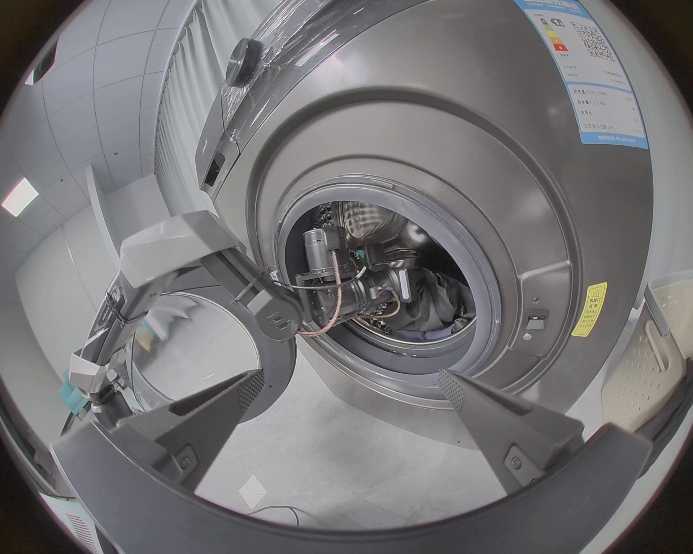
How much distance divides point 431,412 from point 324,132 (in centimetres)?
44.9

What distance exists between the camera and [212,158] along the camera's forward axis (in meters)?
0.229

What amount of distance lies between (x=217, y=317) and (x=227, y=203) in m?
0.215

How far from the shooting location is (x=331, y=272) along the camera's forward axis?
0.218 meters

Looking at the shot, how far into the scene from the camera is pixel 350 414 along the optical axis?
54.1 cm

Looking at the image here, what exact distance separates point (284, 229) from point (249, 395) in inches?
8.20

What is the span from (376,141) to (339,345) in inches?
13.20

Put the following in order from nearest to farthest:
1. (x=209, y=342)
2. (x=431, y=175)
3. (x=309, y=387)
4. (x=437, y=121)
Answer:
(x=437, y=121)
(x=431, y=175)
(x=209, y=342)
(x=309, y=387)

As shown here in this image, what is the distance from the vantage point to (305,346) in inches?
17.37

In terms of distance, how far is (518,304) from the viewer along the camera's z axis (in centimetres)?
12.4

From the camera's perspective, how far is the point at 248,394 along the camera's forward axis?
7.9 cm

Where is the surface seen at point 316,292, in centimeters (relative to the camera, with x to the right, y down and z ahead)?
(-3.7, 1.9, 22.3)

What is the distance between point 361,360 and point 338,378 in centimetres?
16.1

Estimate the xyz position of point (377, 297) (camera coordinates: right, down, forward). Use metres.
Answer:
(0.040, 0.027, 0.239)

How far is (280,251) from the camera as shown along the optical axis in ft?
0.917

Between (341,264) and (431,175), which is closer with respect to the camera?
(431,175)

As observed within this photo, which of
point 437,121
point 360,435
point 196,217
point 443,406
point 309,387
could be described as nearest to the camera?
point 437,121

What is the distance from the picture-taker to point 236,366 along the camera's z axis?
0.336m

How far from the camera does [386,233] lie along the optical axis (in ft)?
1.610

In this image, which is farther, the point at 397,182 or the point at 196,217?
the point at 196,217

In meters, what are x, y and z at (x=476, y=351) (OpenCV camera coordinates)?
(0.141, 0.082, 0.170)

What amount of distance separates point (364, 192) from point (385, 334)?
30.5 centimetres

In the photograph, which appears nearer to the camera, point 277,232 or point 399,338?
point 277,232
